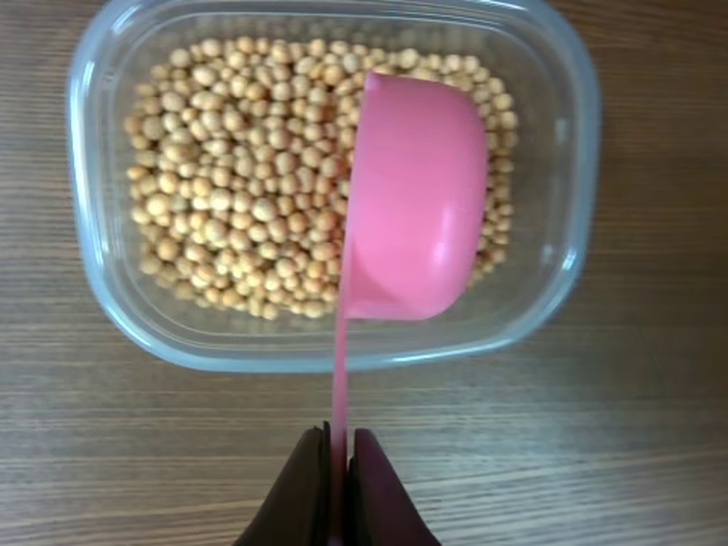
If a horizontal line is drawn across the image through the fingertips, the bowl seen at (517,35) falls above it.
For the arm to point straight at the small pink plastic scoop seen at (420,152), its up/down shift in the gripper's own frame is 5 cm up.
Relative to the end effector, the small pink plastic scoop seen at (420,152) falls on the right.
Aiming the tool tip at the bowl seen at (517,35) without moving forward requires 6 cm to the right and 8 cm up.
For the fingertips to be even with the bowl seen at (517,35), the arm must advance 10 cm.
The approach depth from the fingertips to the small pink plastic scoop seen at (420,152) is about 4 cm.
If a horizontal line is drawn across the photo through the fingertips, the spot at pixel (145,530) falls below it.
